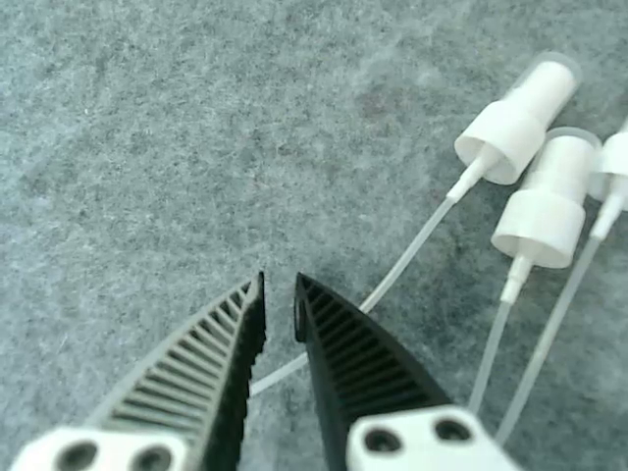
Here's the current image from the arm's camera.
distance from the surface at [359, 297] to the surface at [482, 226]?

4.6cm

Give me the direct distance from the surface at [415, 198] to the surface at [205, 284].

7.6cm

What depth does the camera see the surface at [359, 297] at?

14.3cm

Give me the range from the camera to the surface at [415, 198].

14.8cm

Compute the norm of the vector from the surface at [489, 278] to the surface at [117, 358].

12.3cm

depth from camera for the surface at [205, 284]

14.7cm

